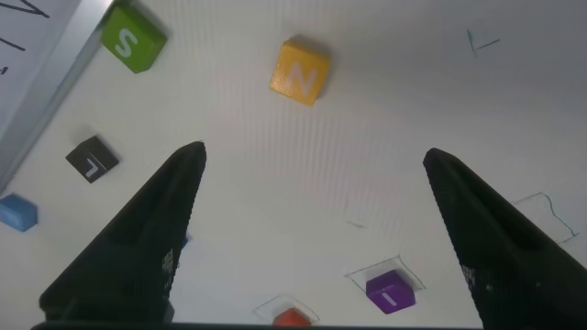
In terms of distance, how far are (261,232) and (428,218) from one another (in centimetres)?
13.7

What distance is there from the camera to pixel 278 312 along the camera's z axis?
316 mm

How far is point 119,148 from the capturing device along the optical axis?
0.827 feet

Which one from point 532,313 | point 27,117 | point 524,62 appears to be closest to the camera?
point 532,313

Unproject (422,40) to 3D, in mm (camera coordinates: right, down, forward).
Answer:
(74, -72, 167)

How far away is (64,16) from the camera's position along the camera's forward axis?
0.608 feet

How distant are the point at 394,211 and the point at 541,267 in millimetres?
155

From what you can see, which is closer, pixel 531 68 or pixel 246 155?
pixel 531 68

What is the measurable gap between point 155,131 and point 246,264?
0.15m

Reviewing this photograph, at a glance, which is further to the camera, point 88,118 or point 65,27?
point 88,118

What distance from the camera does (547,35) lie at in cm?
15.4

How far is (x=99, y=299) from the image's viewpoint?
6.3 centimetres

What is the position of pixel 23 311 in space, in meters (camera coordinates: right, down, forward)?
(-0.416, 0.222, 0.458)

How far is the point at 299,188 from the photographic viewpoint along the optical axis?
9.18 inches

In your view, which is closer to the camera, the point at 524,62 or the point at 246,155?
the point at 524,62

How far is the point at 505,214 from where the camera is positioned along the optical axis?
3.36 inches

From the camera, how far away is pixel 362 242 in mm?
246

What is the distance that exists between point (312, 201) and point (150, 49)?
15.4cm

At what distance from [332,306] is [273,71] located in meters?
0.23

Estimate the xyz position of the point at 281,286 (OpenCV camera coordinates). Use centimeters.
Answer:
(-1.0, 11.7, 29.5)

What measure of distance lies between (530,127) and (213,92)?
0.667 feet

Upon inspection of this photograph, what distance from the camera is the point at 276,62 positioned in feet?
0.58

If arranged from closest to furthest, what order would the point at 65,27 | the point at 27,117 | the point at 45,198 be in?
1. the point at 65,27
2. the point at 27,117
3. the point at 45,198
